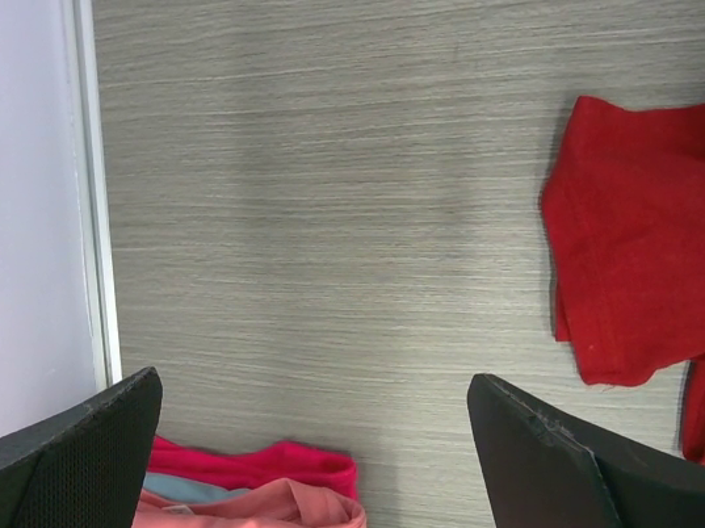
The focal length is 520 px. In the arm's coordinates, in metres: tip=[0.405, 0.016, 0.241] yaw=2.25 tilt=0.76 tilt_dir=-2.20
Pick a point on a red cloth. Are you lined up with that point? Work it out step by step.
Red cloth: at (646, 197)
Spot straight below the gripper: (397, 299)
Offset right in the picture: about 0.151 m
Offset up in the picture: about 0.068 m
Picture right, in the arm's axes = (cos(yaw), sin(yaw)) = (cos(2.25), sin(2.25)) = (-0.628, 0.778)
Picture up, in the arm's axes = (-sin(yaw), cos(yaw)) = (-0.778, -0.628)
Move = offset right * picture right + offset up * picture up = 0.151 * (-0.628, 0.778) + 0.068 * (-0.778, -0.628) = (-0.148, 0.075) m
New position = tip + move = (0.405, 0.016) + (-0.148, 0.075) = (0.257, 0.091) m
Length of the move = sqrt((-0.148)^2 + 0.075^2) = 0.166 m
Lined up (within 0.02 m)? 0.166 >= 0.02, so no
